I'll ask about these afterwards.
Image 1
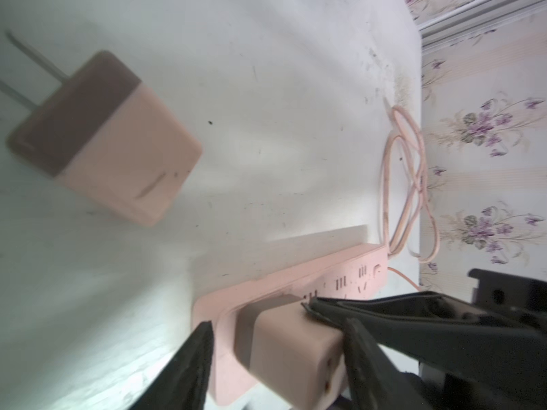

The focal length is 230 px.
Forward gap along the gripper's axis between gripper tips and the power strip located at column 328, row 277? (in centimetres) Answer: 6.5 cm
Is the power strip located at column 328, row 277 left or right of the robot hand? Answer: right
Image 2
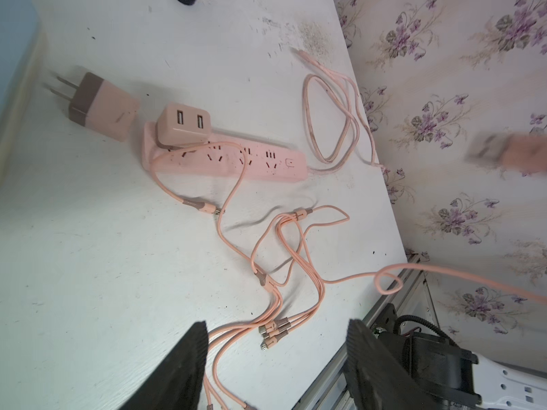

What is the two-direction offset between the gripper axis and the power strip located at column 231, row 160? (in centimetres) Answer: 5.9 cm to the left; 0.3 cm up
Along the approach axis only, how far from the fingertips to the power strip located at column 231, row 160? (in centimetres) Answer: 21.2 cm
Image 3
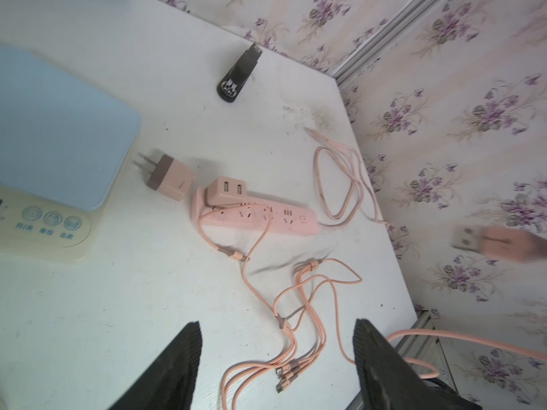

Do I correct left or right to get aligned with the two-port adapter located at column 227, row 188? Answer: left
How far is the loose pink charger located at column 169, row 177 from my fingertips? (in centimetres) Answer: 25.0 cm
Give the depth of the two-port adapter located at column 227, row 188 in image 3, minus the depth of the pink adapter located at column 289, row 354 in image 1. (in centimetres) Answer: 19.6 cm
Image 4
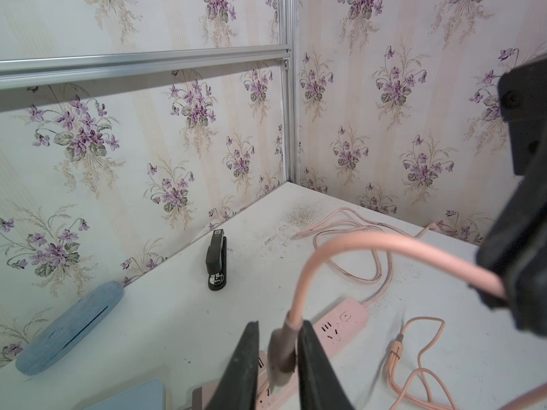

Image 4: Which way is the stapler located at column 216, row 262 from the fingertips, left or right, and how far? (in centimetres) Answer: 12.3 cm to the left
